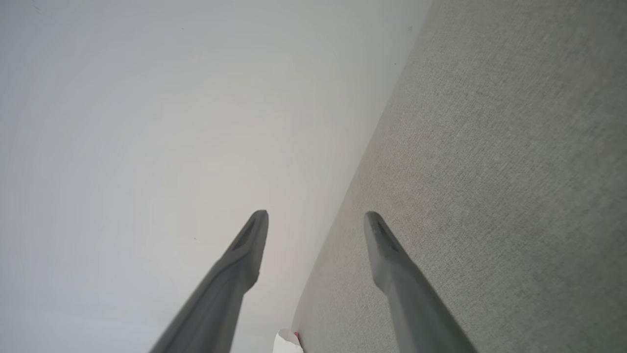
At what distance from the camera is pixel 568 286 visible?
0.11 m

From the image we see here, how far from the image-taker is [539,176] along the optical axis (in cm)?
12.9

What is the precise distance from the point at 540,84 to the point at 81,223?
97.1cm

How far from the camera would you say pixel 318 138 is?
56.2 cm

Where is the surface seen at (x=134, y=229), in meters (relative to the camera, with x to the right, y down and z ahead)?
(-0.510, 0.155, 0.683)

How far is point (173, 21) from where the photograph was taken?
1.460 ft

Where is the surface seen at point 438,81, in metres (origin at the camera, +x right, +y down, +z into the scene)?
(0.124, -0.092, 0.235)

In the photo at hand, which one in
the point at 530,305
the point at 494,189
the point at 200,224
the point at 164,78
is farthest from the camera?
the point at 200,224

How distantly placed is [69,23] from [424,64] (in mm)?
629

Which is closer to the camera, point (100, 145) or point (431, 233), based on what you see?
point (431, 233)

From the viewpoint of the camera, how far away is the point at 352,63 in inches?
19.10

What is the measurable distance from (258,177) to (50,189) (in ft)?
1.80

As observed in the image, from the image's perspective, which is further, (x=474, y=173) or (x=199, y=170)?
(x=199, y=170)

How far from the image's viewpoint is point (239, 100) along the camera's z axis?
0.52 meters

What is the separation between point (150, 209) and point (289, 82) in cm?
50.9

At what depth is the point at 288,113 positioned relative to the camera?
536mm

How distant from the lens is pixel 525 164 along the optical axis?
0.14m

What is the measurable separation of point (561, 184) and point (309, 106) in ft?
1.50

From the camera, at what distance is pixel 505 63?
0.536ft

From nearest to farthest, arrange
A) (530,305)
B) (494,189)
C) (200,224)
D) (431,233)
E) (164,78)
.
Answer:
1. (530,305)
2. (494,189)
3. (431,233)
4. (164,78)
5. (200,224)

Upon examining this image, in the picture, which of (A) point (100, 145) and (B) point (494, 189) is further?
(A) point (100, 145)

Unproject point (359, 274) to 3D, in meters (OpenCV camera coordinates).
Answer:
(0.061, 0.128, 0.312)

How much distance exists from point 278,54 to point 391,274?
493 mm
